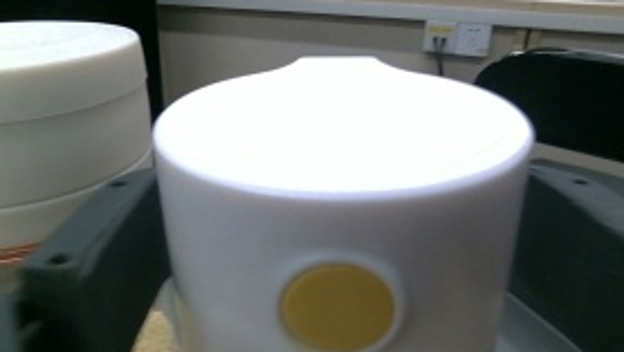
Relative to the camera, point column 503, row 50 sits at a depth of 134.6 cm.
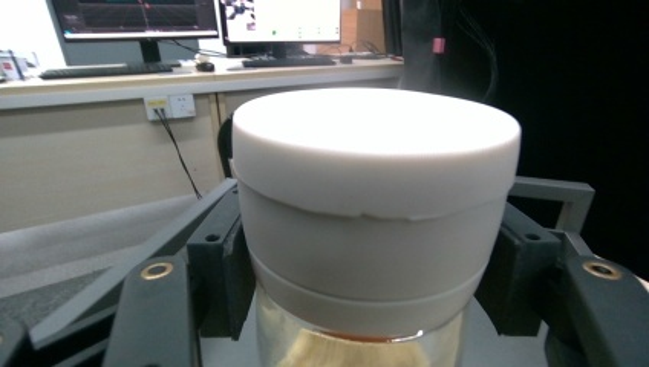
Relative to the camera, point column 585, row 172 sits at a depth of 113.5 cm.
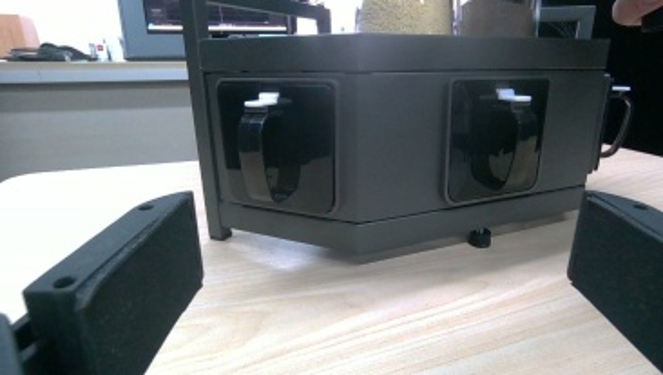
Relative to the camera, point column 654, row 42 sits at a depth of 117.7 cm.
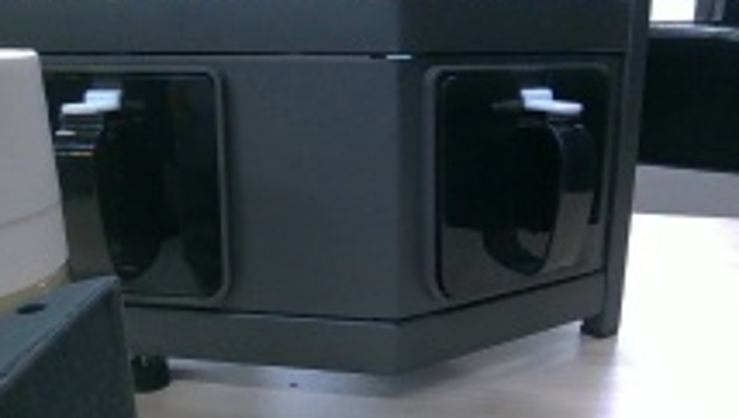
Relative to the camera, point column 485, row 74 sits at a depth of 23.9 cm.
